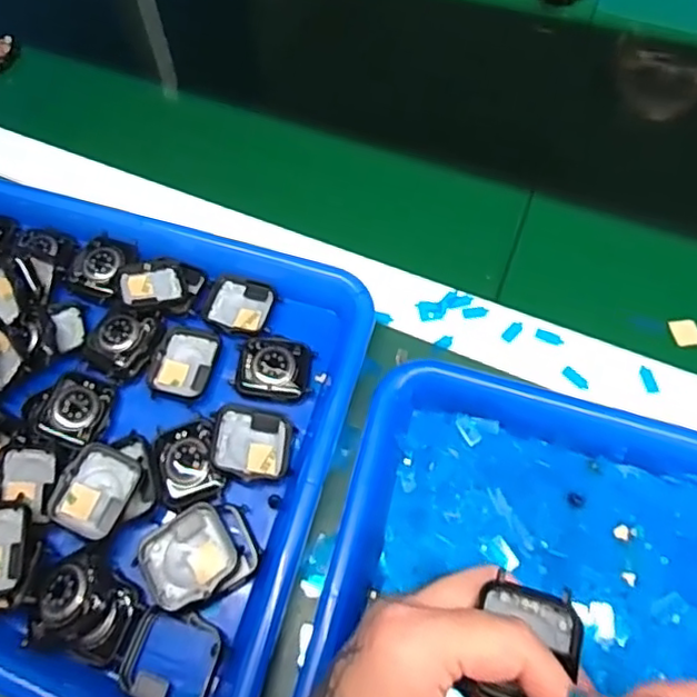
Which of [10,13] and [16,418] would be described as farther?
[10,13]

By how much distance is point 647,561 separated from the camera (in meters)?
0.351

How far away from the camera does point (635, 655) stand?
0.337 meters

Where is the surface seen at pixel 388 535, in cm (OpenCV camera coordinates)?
(1.8, 8.8, 35.7)

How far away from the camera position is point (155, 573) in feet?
1.106

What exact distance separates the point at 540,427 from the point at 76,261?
30.4 cm

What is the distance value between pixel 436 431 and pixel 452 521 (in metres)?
0.046

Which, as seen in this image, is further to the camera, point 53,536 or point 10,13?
point 10,13

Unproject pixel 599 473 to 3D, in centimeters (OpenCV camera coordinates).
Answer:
(12.8, 5.7, 36.7)

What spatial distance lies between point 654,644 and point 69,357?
1.095ft

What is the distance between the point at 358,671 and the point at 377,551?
0.101 metres

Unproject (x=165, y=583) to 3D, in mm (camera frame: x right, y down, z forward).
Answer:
(-92, 108, 339)

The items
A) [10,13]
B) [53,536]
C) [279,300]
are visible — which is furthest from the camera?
[10,13]

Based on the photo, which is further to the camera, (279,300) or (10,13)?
(10,13)

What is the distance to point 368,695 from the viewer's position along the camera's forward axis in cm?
24.7

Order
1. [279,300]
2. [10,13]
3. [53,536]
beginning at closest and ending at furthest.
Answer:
[53,536]
[279,300]
[10,13]

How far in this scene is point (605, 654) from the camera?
1.107 ft

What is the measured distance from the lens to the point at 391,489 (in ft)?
1.187

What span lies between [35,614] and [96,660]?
3.7cm

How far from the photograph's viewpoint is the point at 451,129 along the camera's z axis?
126.3 cm

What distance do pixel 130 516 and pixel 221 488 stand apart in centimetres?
4.8

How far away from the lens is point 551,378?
39.4 cm

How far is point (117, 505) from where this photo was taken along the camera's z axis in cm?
35.2
